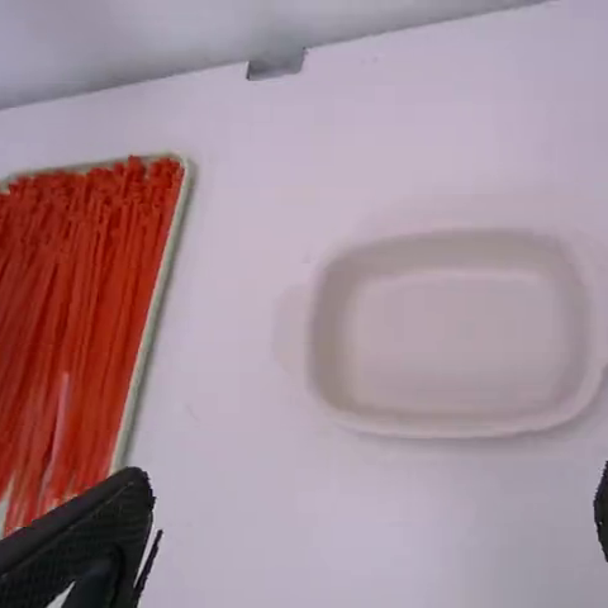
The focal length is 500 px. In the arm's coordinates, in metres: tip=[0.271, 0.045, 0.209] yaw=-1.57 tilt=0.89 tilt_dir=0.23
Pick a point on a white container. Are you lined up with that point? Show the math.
White container: pixel (468, 332)
Where the gripper would land if it went straight down: (483, 510)
Error right in the picture ≈ 0.000 m
Error up in the picture ≈ 0.120 m
Picture right, in the arm's axes = (cos(yaw), sin(yaw)) = (cos(-1.57), sin(-1.57)) = (0.001, -1.000)
Picture up, in the arm's axes = (-sin(yaw), cos(yaw)) = (1.000, 0.001)
Move = error right × picture right + error up × picture up = 0.000 × (0.001, -1.000) + 0.120 × (1.000, 0.001) = (0.120, 0.000) m
New position = tip + move = (0.271, 0.045) + (0.120, 0.000) = (0.391, 0.045) m
Length of the move = √(0.120² + 0.000²) = 0.120 m
Lined up (within 0.02 m)? 0.120 ≥ 0.02, so no
